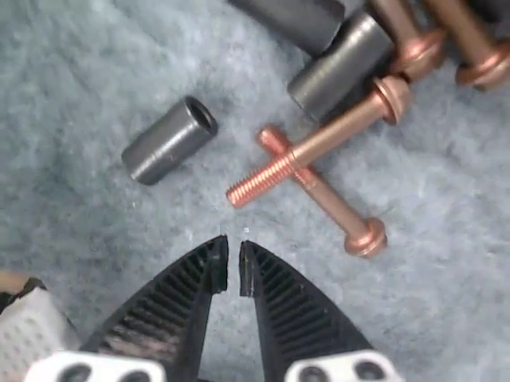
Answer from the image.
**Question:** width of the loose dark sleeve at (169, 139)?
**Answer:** 2 cm

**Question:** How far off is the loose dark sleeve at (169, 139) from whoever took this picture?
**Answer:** 13 cm

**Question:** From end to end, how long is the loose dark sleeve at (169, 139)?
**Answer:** 4 cm

